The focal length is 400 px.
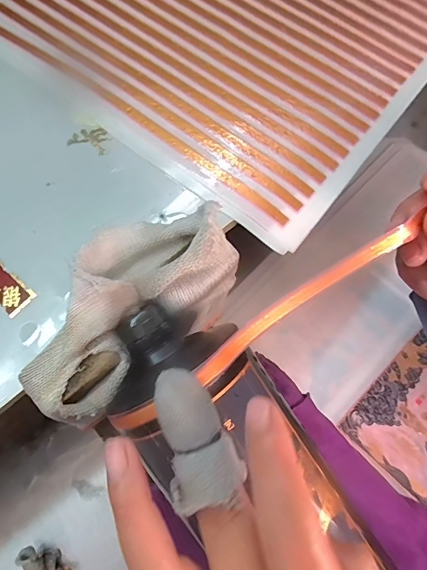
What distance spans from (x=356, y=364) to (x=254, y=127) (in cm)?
20.8

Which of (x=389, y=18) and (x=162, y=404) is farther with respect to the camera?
(x=389, y=18)

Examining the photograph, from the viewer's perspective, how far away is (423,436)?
1.060 ft

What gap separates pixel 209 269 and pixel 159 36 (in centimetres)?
18.5

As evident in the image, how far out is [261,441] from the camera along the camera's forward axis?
0.14 m

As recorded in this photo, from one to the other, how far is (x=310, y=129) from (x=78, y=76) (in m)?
0.15

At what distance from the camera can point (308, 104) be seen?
0.919ft

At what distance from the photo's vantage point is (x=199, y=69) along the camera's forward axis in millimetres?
282

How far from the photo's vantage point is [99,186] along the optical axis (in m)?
0.24

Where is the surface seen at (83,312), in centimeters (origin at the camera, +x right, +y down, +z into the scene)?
(-6.2, 1.4, 18.2)

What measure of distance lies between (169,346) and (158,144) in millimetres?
131

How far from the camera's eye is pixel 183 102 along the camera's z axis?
0.27 m

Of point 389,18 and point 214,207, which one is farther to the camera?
point 389,18

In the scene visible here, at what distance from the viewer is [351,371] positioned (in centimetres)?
34.3

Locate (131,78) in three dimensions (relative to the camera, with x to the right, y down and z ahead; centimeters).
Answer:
(-5.6, -13.3, 27.1)

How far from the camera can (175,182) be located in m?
0.25

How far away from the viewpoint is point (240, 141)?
0.861 feet

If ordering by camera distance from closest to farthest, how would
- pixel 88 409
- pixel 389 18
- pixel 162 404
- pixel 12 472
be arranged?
pixel 162 404 → pixel 88 409 → pixel 12 472 → pixel 389 18

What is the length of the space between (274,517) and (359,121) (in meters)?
0.25

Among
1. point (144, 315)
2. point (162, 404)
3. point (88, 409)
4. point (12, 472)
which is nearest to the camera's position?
point (162, 404)

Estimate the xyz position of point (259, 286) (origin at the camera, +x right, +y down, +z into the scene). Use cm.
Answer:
(3.8, 0.4, 36.5)

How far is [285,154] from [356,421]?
21.1 centimetres

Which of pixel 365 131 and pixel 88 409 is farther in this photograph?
pixel 365 131
